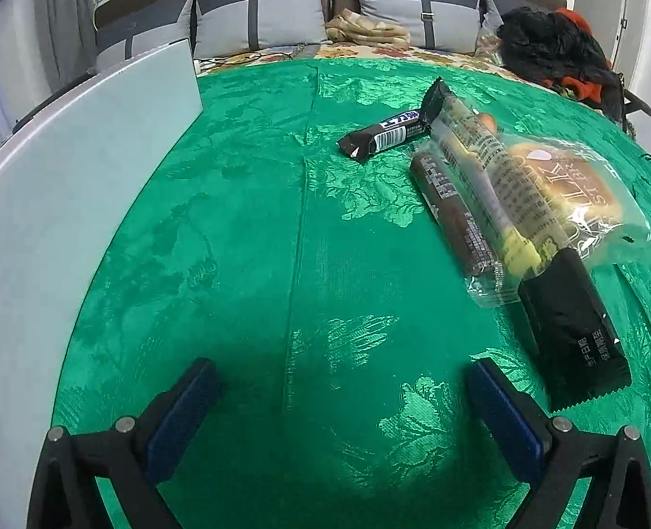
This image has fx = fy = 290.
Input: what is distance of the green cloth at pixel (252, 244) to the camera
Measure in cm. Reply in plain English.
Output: It's about 15.6 cm away.
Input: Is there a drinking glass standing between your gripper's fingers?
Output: No, there isn't
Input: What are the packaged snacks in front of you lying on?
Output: A patterned tablecloth
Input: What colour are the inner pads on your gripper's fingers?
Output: The inner pads are dark blue.
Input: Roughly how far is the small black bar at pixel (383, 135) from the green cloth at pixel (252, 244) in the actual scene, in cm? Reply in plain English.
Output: Best guess: 12.6 cm.
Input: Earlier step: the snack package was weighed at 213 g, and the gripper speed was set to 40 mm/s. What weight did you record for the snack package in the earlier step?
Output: The snack package was recorded at 213 g.
